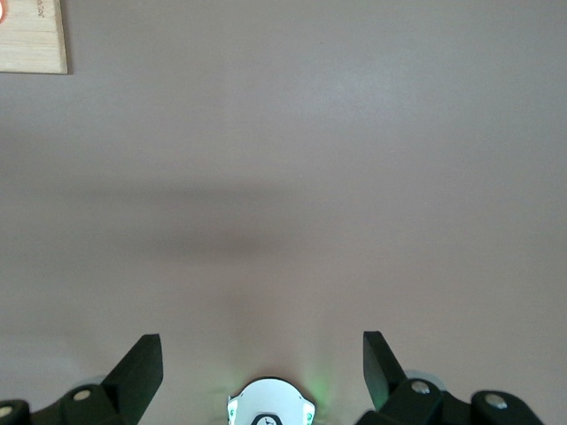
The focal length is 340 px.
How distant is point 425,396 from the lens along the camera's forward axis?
99 millimetres

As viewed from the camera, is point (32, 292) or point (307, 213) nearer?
point (307, 213)

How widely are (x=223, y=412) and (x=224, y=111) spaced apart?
2.117 feet

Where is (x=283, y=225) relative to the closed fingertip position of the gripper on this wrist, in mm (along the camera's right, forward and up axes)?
(7, 485, 38)

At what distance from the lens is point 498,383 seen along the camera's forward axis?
71.5 centimetres

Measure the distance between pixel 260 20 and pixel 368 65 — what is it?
0.193 meters

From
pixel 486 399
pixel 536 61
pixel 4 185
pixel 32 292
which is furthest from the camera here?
pixel 32 292

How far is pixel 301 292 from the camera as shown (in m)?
0.681

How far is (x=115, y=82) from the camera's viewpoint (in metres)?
0.596

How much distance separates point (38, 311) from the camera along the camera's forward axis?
71.5 cm

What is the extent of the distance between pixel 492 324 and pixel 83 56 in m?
0.915

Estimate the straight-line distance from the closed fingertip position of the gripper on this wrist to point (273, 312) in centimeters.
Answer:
54.9

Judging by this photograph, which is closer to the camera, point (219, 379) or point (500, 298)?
point (500, 298)

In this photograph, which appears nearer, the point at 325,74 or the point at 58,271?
the point at 325,74

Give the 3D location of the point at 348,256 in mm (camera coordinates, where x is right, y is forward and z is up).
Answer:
(121, 659, -81)

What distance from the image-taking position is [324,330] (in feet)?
2.297

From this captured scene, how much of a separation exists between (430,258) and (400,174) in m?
0.174

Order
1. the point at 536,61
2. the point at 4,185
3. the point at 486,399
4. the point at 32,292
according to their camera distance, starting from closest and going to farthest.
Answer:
the point at 486,399, the point at 536,61, the point at 4,185, the point at 32,292

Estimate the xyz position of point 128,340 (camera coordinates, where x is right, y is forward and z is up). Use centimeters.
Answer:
(-33.6, 72.5, -27.0)

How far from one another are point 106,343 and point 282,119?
595 mm

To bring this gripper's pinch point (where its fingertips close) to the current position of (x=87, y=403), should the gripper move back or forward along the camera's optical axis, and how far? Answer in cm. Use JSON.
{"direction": "back", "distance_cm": 6.4}

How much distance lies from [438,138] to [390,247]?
0.215m

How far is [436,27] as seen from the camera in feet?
1.825

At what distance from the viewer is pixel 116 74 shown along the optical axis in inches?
23.32

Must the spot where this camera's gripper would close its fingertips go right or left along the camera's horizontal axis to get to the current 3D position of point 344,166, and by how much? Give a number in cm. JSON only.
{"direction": "right", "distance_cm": 11.6}

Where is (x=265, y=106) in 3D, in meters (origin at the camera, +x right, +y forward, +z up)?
(-0.035, 0.597, 0.187)

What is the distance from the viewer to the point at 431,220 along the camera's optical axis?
2.084 feet
